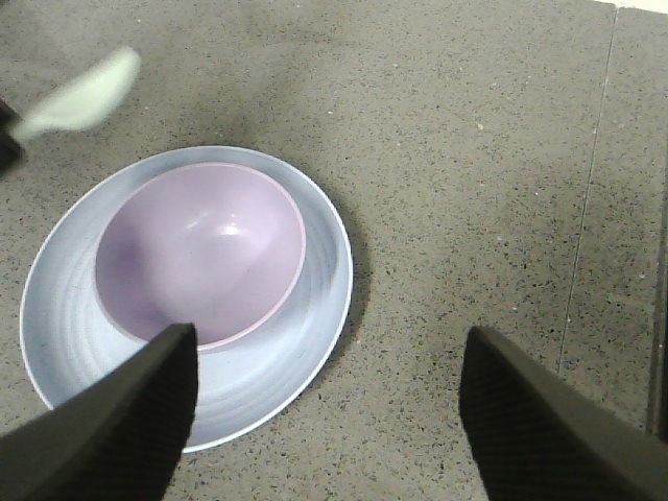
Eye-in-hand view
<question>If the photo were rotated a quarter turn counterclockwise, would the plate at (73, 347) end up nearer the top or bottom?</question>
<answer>bottom</answer>
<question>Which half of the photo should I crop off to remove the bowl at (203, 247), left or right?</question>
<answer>left</answer>
